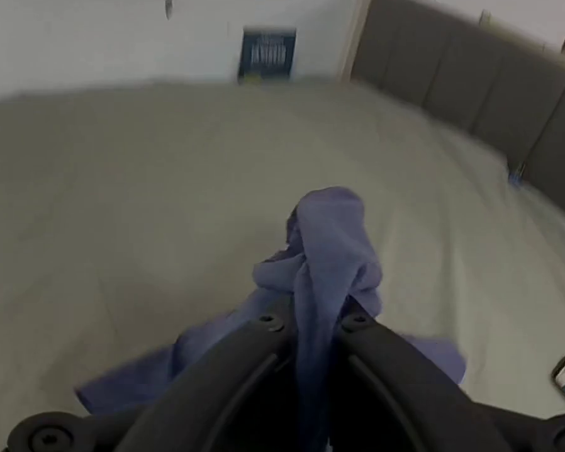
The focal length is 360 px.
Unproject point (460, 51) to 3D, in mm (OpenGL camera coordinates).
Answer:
(405, 383, -671)

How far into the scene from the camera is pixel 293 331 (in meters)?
0.097

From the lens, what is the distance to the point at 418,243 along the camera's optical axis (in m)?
0.474

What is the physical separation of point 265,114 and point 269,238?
0.330 meters

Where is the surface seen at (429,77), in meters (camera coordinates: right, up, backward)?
(0.359, 0.353, -0.764)

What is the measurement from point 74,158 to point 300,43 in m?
0.777

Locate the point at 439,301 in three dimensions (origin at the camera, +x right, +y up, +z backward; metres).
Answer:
(0.188, -0.099, -0.409)

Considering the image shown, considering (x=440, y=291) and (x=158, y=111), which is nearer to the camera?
(x=440, y=291)

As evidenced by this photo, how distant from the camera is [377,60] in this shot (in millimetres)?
894

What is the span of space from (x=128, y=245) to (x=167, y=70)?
62.9 cm

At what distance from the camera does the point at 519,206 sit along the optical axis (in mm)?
553

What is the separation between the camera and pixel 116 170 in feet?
1.594

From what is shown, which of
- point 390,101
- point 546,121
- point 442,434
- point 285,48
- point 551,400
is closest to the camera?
point 442,434

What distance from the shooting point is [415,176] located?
0.583 m

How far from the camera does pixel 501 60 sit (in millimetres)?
593

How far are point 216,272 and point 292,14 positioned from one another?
838 mm

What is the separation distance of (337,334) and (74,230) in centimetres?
40.2

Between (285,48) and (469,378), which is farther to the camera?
(285,48)

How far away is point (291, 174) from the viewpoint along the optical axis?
547 millimetres

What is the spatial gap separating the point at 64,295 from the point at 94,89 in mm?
511

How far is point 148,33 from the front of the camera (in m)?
0.749

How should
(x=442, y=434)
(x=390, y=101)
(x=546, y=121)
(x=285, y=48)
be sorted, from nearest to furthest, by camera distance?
(x=442, y=434), (x=546, y=121), (x=390, y=101), (x=285, y=48)

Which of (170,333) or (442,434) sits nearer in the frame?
(442,434)
